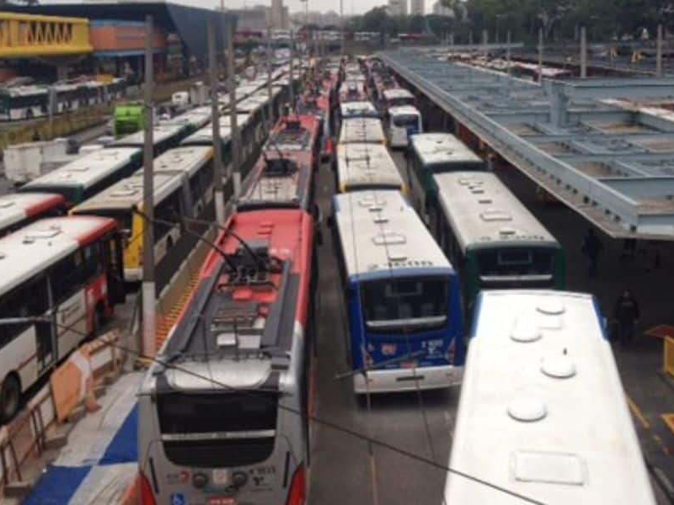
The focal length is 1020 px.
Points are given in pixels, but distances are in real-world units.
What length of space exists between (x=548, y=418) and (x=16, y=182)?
1277 inches

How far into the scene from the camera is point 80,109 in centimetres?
6903

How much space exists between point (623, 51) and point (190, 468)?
238 feet

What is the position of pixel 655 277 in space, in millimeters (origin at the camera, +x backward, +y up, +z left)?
(-21631, -529, -6767)

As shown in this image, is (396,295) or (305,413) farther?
(396,295)

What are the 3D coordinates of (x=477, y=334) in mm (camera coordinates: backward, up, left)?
(-10572, -852, -1455)

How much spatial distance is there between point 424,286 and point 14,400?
5977mm

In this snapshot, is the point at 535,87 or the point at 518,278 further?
the point at 535,87

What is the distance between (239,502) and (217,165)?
1612 cm

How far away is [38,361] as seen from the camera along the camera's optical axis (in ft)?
50.7

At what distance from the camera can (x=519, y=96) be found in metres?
37.9

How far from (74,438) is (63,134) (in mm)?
43557

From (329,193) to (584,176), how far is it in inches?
735

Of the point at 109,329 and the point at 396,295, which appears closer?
the point at 396,295

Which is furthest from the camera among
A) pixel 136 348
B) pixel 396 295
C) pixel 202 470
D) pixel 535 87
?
pixel 535 87

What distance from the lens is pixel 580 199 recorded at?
1769 centimetres

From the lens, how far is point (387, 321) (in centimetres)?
1412

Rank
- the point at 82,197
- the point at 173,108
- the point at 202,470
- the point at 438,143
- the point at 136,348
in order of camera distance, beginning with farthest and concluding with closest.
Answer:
the point at 173,108, the point at 438,143, the point at 82,197, the point at 136,348, the point at 202,470

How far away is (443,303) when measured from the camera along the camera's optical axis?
14.1 meters

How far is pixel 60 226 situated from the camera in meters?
18.3

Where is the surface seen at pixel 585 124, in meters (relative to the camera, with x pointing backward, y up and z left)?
(-30.04, 3.77, -7.35)

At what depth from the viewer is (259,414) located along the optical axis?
9.83 metres

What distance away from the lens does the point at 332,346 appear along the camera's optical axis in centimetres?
1775
